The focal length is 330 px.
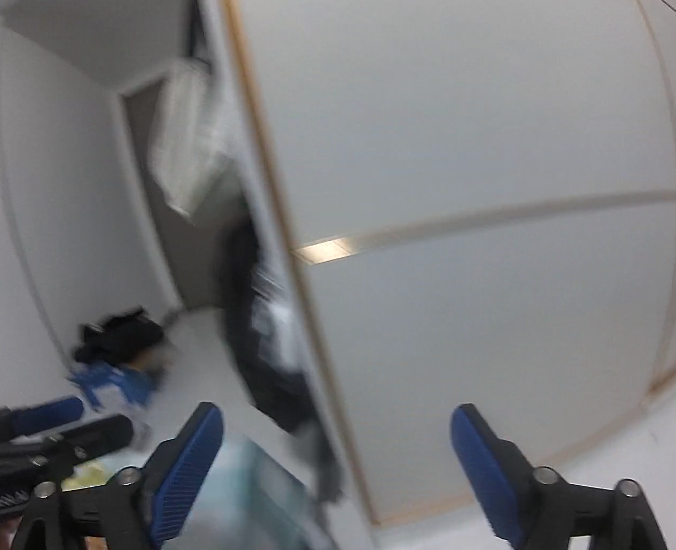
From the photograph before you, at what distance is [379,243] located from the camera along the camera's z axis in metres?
0.328

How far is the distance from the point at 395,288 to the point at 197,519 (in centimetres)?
36.9

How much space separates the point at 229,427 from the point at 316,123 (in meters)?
1.090

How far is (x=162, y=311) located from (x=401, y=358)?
2332 mm

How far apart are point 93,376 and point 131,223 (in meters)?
1.343

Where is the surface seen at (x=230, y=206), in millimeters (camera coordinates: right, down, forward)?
(-167, -109, 486)

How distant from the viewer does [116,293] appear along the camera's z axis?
1.666 m

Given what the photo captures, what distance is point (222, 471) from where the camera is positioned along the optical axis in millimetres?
367

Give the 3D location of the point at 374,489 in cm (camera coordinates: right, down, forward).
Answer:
(5.9, 34.2, 44.7)

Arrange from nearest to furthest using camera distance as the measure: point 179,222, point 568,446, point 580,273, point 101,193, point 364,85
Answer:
point 364,85
point 580,273
point 568,446
point 101,193
point 179,222

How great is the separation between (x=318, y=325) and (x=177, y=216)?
229.0 cm

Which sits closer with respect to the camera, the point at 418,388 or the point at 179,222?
the point at 418,388

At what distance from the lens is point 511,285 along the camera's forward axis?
35.9 cm

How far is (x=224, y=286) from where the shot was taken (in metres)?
0.502

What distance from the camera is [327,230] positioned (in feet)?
1.049

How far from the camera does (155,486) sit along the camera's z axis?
61 mm

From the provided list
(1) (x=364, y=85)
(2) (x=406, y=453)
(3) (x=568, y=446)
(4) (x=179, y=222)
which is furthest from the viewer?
(4) (x=179, y=222)

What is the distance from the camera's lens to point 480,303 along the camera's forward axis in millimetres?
361

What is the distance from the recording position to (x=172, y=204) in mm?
469

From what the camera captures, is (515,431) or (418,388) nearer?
(418,388)

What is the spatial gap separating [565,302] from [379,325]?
0.888 feet

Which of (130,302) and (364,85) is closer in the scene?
(364,85)

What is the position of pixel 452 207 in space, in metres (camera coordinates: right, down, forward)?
(0.119, -0.073, 0.324)
